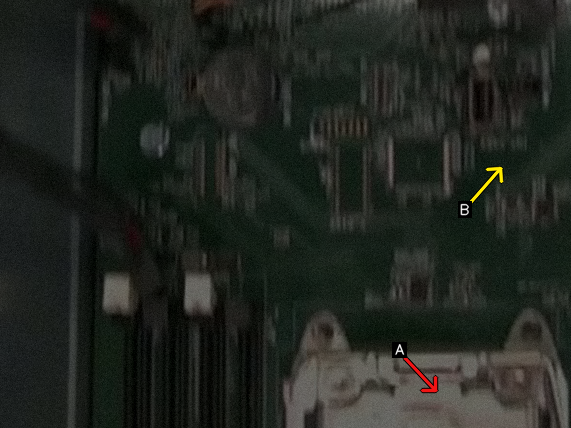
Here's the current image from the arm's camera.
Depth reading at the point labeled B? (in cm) Roughly 20.1 centimetres.
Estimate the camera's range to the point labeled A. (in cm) Somewhere near 19.8 centimetres.
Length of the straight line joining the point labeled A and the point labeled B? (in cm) roughly 6.1 centimetres
